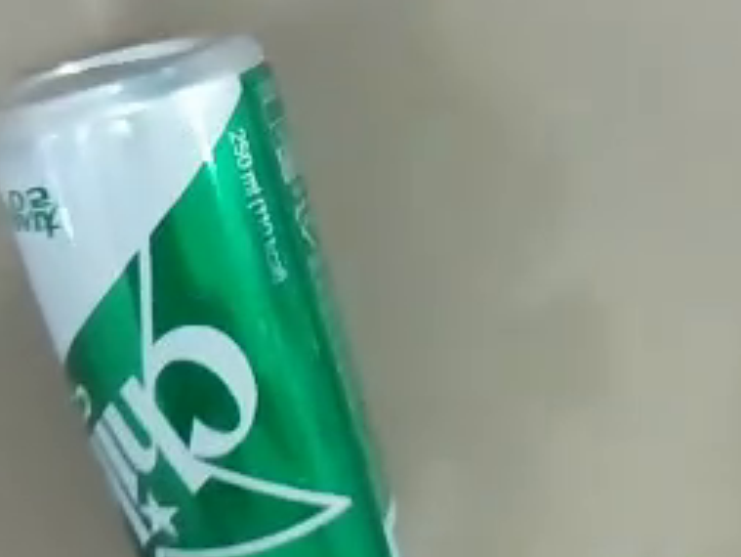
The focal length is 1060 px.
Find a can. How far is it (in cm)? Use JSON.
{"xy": [144, 171], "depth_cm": 16.6}
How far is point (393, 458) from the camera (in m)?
0.242
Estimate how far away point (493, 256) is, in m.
0.232
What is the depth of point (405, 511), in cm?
24.7
